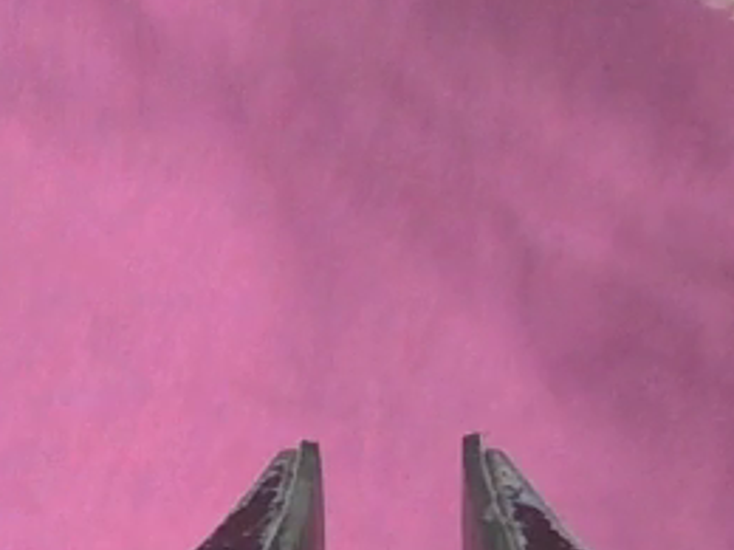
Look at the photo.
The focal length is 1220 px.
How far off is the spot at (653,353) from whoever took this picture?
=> Looks like 0.225 metres.
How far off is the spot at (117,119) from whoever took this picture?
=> Looks like 0.233 metres.
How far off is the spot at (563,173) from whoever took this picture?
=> Looks like 0.223 metres.
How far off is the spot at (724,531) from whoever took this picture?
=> Looks like 0.227 metres.
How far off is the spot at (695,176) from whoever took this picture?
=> Looks like 0.219 metres.
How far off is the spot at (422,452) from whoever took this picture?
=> Looks like 0.233 metres.
